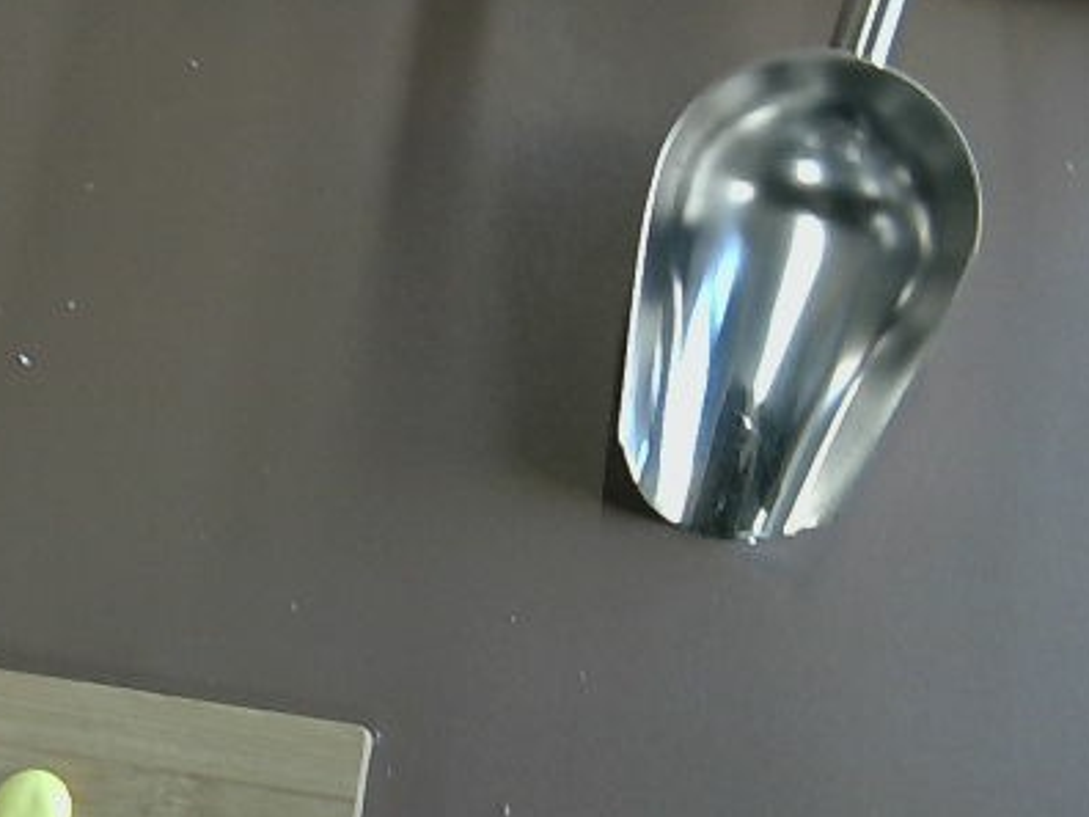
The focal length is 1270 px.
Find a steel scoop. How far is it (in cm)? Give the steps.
Position in the image: (815, 207)
Edge pixels: (694, 102), (974, 242)
Span in the image = √((974 − 694)² + (242 − 102)²) = 313 px
Physical span ≈ 9.4 cm
Distance = focal length × physical span / span in the image = 1270 × 9.4 / 313 = 38.1 cm
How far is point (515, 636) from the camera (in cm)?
38.9
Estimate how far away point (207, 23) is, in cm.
45.2
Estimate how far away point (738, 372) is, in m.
0.39
